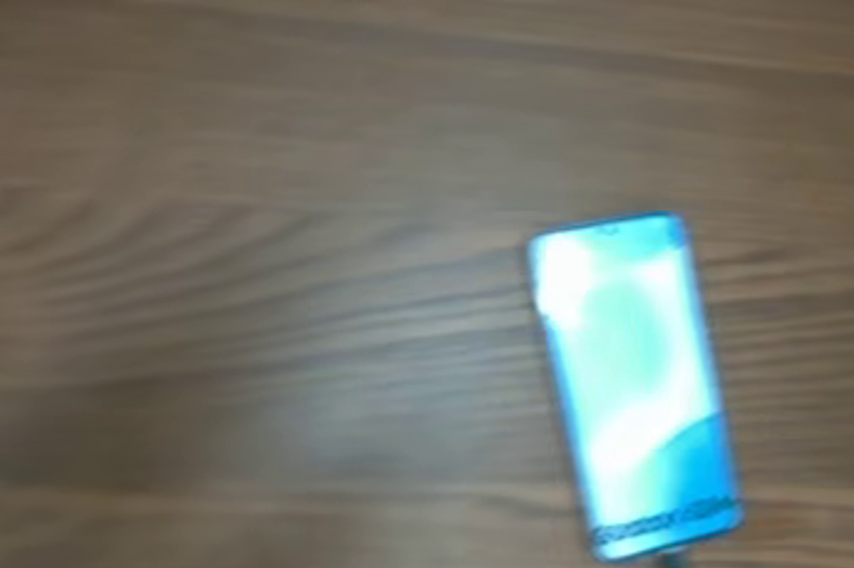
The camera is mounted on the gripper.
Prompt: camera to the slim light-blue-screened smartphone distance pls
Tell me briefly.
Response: Relative to the camera, the slim light-blue-screened smartphone sits at a depth of 38.0 centimetres.

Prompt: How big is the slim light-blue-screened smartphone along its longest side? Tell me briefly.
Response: The overall length of the slim light-blue-screened smartphone works out to 15.7 centimetres.

